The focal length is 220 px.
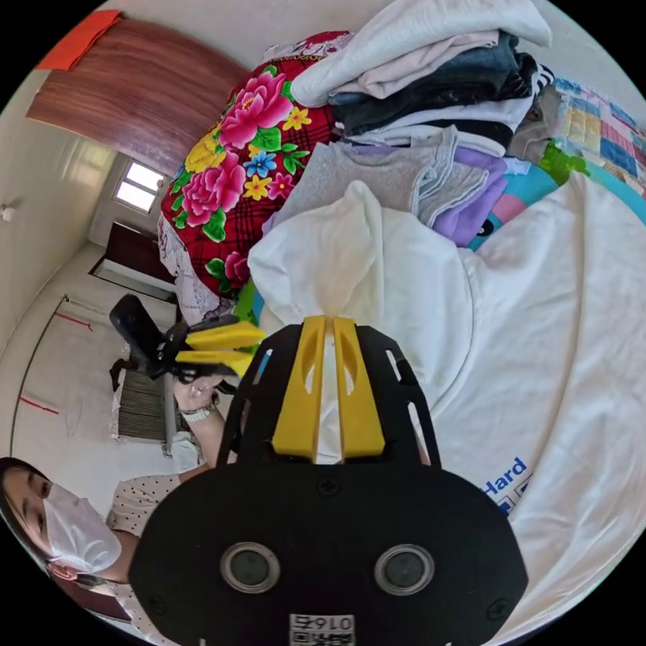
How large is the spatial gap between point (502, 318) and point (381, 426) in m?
0.196

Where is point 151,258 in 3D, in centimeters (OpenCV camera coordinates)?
(-326.1, -120.8, 322.9)

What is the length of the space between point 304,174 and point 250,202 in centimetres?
16.0

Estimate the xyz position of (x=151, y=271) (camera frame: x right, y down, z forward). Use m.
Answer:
(-3.274, -0.953, 3.288)

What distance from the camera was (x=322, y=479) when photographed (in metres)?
0.047

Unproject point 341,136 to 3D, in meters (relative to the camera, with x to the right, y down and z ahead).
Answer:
(0.040, -0.420, 0.379)

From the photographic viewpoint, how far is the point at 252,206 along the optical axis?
463 millimetres

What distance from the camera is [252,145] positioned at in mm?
442

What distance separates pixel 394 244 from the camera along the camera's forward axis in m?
0.201

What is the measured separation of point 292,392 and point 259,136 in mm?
642

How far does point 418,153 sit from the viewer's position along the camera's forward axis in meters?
0.211

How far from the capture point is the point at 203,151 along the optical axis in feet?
1.736

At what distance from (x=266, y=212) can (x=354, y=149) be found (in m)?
0.242

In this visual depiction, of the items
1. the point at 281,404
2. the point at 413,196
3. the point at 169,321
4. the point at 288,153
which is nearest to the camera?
the point at 281,404

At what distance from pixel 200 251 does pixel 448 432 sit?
25.16 inches

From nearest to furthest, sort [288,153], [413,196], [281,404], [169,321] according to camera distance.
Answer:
1. [281,404]
2. [413,196]
3. [288,153]
4. [169,321]

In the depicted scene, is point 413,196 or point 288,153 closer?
point 413,196

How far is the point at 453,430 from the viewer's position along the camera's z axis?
17.6cm

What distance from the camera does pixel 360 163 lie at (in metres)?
0.297

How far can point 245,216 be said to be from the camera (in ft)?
1.537

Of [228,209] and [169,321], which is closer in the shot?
[228,209]

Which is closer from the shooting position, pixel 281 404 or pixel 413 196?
pixel 281 404

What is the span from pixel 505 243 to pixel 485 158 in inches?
4.63
